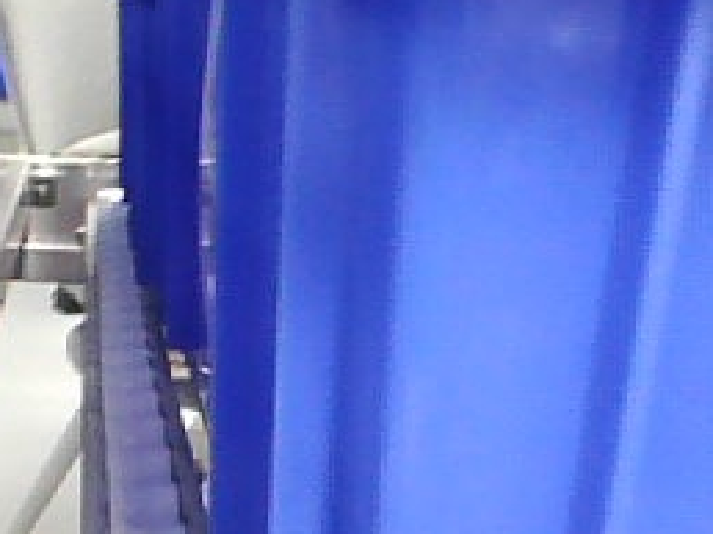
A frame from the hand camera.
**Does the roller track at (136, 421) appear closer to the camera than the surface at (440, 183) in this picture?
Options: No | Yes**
No

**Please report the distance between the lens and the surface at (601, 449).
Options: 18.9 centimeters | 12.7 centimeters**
18.9 centimeters

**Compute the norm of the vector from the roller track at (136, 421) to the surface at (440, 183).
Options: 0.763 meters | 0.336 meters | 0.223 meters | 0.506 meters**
0.336 meters

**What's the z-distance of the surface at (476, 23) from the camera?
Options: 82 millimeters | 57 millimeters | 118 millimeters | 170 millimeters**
170 millimeters

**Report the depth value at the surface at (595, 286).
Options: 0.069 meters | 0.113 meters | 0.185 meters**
0.185 meters

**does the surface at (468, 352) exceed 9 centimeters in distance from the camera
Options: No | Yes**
Yes

